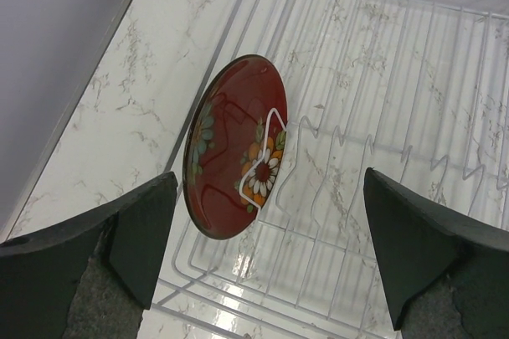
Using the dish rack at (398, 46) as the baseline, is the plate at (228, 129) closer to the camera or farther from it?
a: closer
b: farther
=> a
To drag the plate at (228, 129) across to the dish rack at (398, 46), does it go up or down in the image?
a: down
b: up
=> b
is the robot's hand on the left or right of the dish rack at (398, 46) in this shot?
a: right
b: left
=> b
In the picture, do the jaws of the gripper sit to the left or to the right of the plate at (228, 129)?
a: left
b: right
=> b
